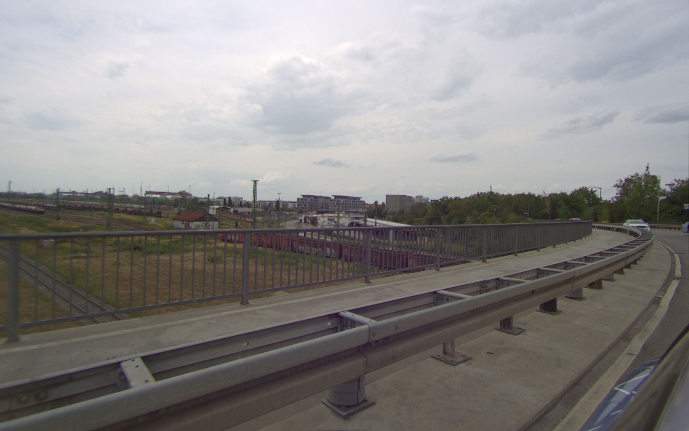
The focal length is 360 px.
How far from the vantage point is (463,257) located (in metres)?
8.80

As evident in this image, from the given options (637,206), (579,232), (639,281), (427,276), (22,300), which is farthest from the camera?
(637,206)

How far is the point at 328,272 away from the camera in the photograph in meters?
52.7

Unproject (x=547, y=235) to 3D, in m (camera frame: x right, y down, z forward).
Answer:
(7.82, 0.87, 13.43)

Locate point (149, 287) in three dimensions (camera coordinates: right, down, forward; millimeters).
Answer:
(-21095, 8155, 39496)

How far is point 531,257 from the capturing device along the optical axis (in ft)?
34.9

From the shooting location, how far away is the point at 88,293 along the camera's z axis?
124 ft

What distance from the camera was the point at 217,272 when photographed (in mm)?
50497

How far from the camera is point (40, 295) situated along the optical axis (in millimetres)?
35257

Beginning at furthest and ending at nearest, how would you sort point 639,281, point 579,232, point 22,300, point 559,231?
point 22,300, point 579,232, point 559,231, point 639,281

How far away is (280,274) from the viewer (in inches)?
1971

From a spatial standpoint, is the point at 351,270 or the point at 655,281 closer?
the point at 655,281

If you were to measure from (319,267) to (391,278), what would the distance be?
11586mm

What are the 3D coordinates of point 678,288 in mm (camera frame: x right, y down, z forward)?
(7054, 1542, 7420)

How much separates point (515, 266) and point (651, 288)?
256 centimetres

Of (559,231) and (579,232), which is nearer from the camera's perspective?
(559,231)

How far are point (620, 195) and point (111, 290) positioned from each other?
3533 inches

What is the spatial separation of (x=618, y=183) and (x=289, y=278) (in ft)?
229

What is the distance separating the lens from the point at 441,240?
8.01 meters

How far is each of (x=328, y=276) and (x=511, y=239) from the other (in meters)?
40.3

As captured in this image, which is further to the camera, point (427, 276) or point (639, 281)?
point (427, 276)

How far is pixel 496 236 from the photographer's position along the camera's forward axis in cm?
1007

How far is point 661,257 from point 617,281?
6964 millimetres
